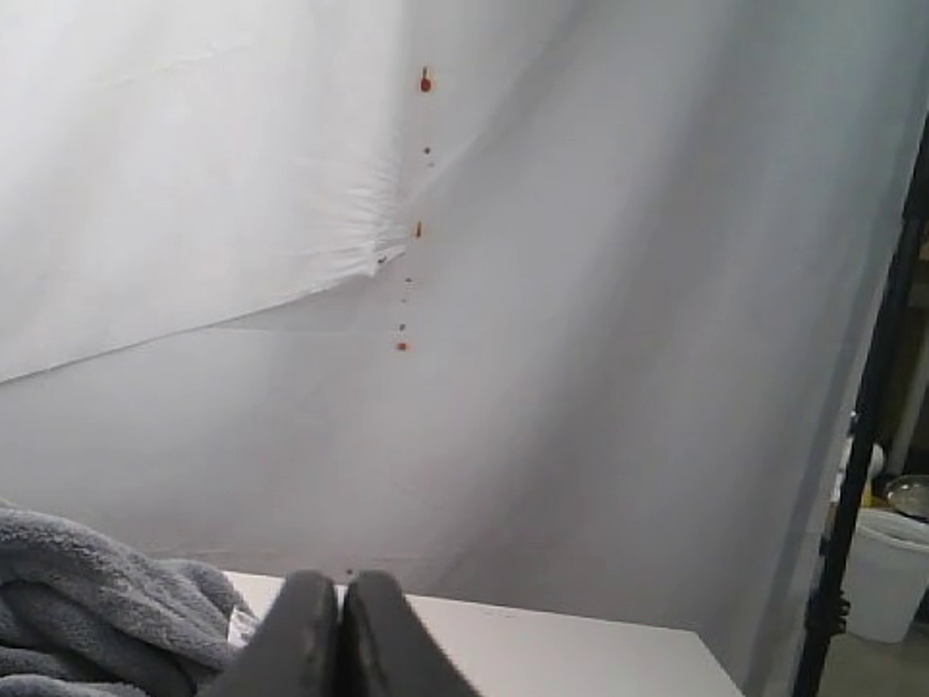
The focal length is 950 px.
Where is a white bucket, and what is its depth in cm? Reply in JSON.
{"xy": [897, 551], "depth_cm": 246.5}
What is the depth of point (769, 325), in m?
0.959
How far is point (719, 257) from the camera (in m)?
0.942
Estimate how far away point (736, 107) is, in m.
0.900
